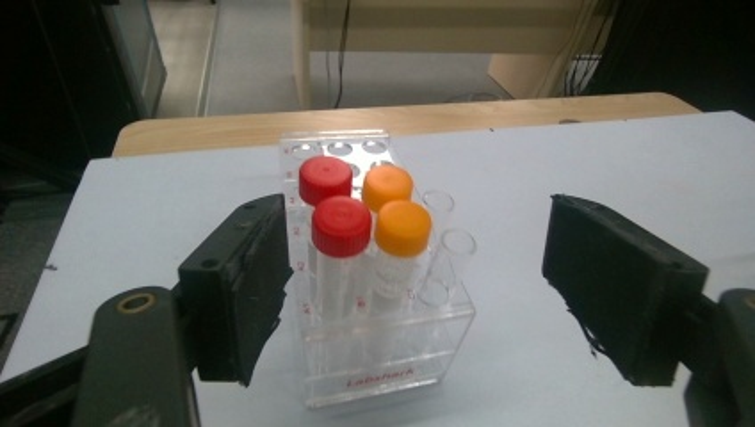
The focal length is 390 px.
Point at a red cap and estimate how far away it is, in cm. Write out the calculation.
Position in the image: (342, 217)
Opposite edges: (341, 196), (341, 257)
Span in the image = 257 − 196 = 61 px
True span ≈ 2.2 cm
Distance = focal length × true span ÷ span in the image = 390 × 2.2 ÷ 61 = 14.1 cm
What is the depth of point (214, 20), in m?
2.597
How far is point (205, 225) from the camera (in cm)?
29.5
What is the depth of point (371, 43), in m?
1.485
